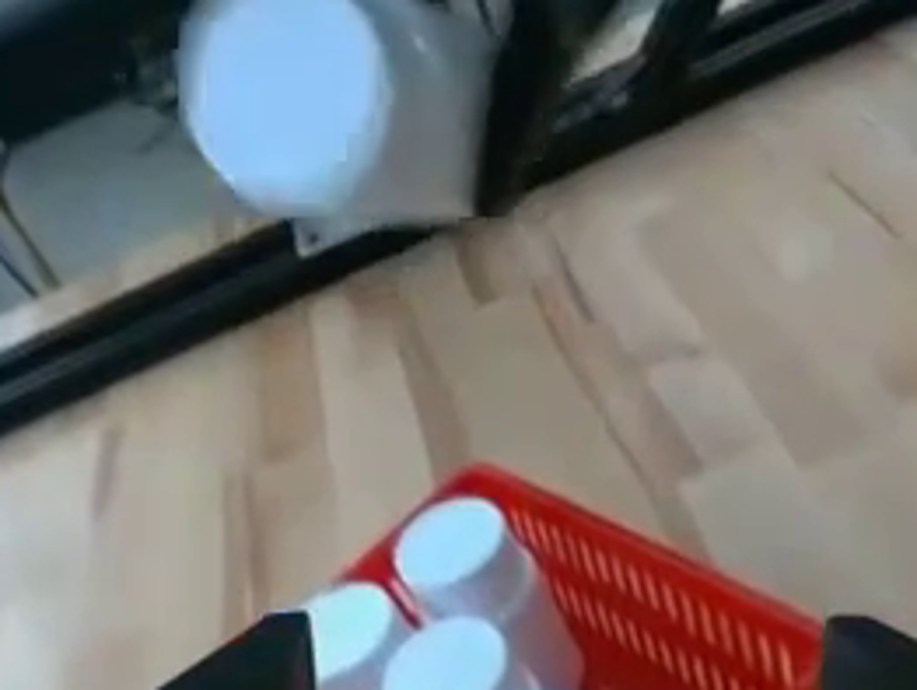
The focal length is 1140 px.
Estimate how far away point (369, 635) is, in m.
0.321
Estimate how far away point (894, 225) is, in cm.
49.5
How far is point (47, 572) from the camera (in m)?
0.546
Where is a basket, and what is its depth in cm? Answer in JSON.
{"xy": [719, 667], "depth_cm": 32.8}
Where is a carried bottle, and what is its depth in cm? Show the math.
Location: (337, 85)
Endpoints: (179, 94), (486, 118)
Size in pixels = √((486 - 179)² + (118 - 94)²) = 308 px
True size ≈ 5.0 cm
Distance from the camera = focal length × true size / size in pixels = 1140 × 5.0 / 308 = 18.5 cm
